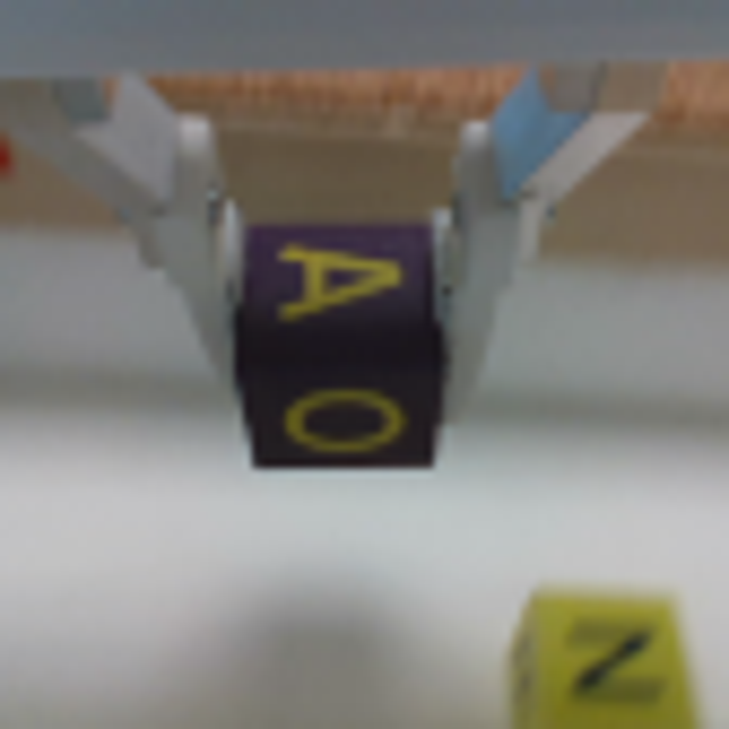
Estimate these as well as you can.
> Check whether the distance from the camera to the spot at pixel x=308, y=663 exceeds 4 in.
Yes.
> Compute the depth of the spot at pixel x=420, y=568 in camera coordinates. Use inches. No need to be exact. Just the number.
10
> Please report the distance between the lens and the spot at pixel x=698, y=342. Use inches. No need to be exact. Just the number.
11
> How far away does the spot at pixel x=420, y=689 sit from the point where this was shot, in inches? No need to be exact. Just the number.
9
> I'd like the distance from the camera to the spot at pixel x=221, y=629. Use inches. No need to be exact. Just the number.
9
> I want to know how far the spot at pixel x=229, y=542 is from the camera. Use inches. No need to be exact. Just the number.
10
